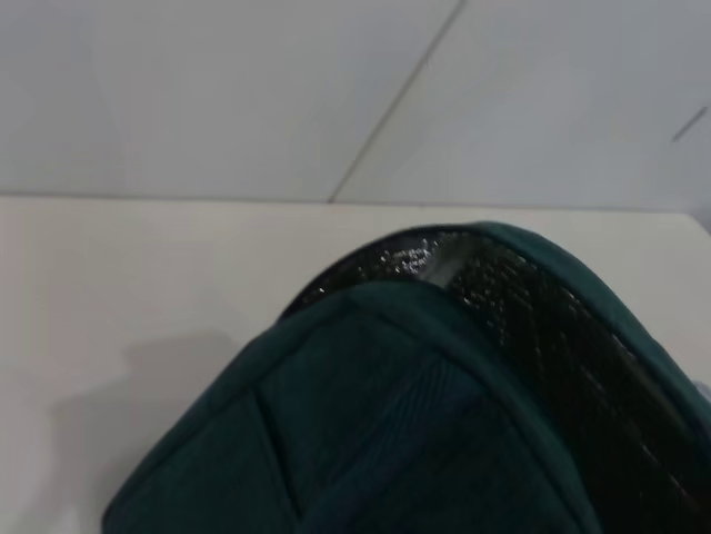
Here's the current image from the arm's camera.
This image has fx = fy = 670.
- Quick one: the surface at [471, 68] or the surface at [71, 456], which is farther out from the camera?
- The surface at [471, 68] is further.
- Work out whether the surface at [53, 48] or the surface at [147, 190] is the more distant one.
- The more distant is the surface at [147, 190].
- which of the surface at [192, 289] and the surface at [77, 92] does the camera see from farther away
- the surface at [192, 289]
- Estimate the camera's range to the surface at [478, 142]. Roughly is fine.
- About 54cm.
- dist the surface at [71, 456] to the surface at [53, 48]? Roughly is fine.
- approx 19cm
